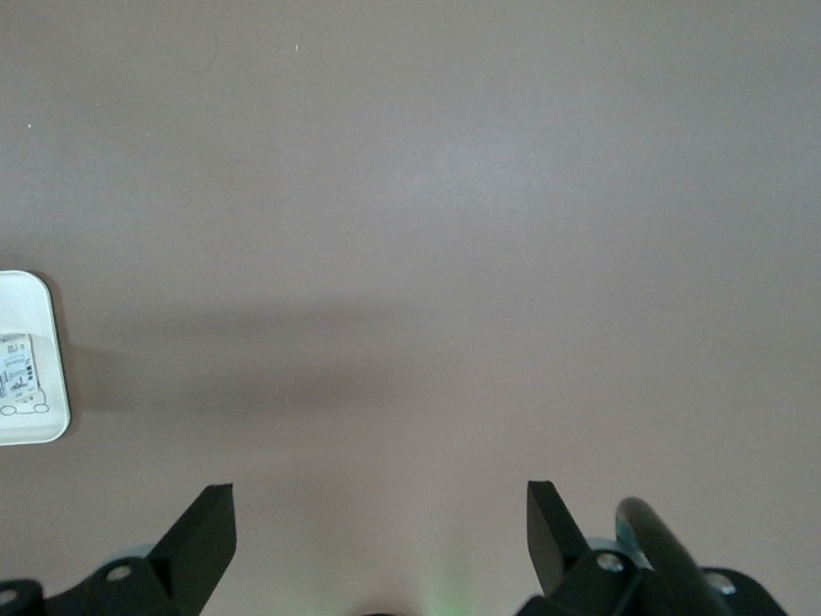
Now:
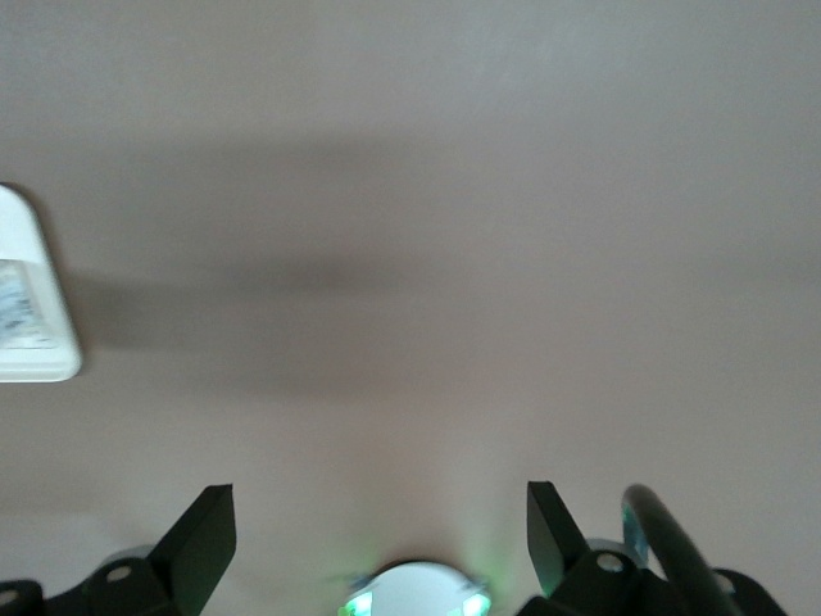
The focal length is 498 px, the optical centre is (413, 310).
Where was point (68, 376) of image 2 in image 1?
[55, 437]
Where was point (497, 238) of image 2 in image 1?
[420, 297]
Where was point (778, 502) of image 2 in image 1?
[694, 523]
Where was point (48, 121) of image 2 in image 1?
[70, 223]
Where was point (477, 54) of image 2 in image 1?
[392, 165]
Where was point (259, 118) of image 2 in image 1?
[234, 215]
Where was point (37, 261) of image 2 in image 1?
[43, 334]
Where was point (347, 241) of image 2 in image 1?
[301, 306]
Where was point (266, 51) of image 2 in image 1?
[240, 168]
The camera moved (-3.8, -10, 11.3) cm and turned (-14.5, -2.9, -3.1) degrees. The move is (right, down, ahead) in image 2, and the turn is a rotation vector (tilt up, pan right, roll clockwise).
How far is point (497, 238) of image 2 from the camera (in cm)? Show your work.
Match in image 1: (420, 297)
Lens distortion: small
With the camera's turn undone = (420, 297) rotated by (14.5, 2.9, 3.1) degrees = (450, 168)
Parallax in y = 168 - 238 = -70 px
Pixels from centre = 168 - 310 = -142 px
Depth = (focal length × move down - pixels from centre × move ahead) / parallax = (498 × (-10) - (-142) × 11.3) / (-70) = (-4980 - (-1604.6)) / (-70) = -3375.4 / (-70) = 48.2 cm
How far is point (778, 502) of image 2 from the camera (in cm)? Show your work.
Match in image 1: (694, 523)
Lens distortion: small
With the camera's turn undone = (694, 523) rotated by (14.5, 2.9, 3.1) degrees = (697, 404)
Parallax in y = 404 - 502 = -98 px
Pixels from centre = 404 - 310 = 94 px
Depth = (focal length × move down - pixels from centre × move ahead) / parallax = (498 × (-10) - 94 × 11.3) / (-98) = (-4980 - 1062.2) / (-98) = -6042.2 / (-98) = 61.7 cm
